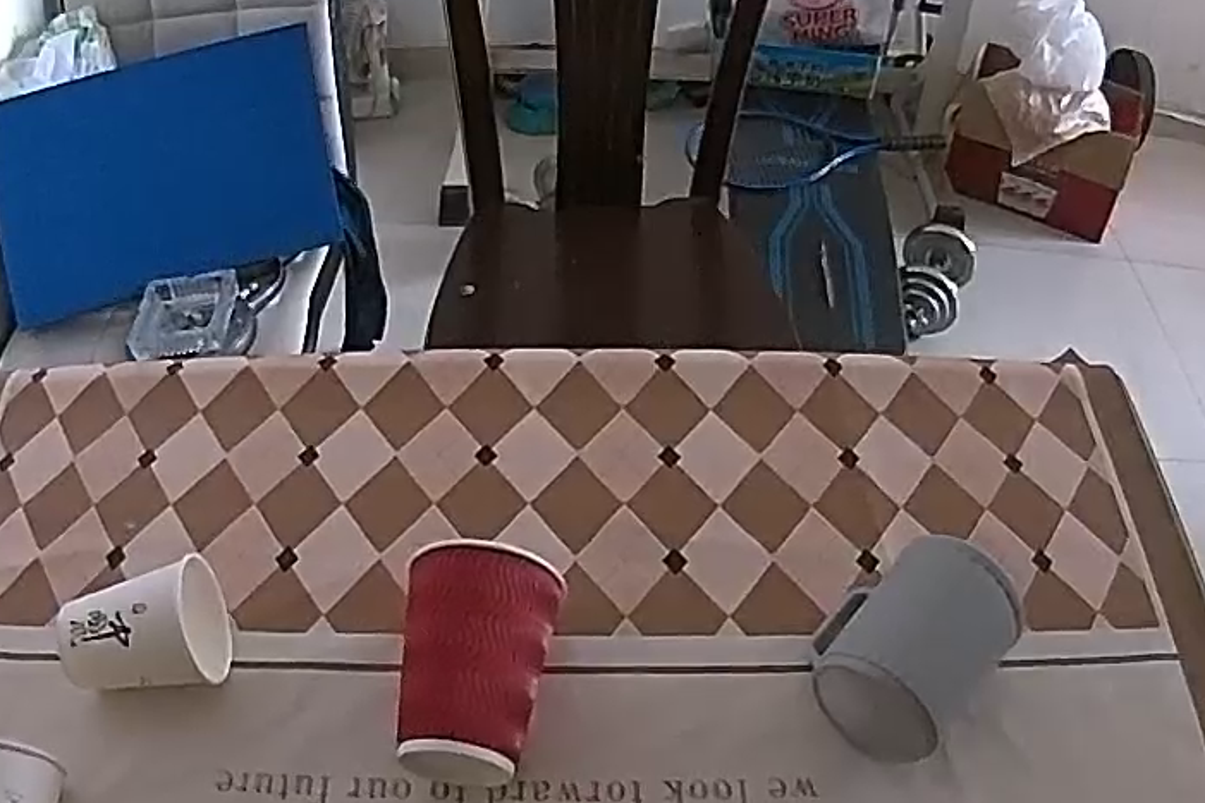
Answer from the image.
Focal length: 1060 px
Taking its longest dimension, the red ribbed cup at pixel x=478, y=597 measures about 12 centimeters.
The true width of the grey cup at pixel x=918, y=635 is 9 centimeters.
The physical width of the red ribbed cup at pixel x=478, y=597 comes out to 7 centimeters.
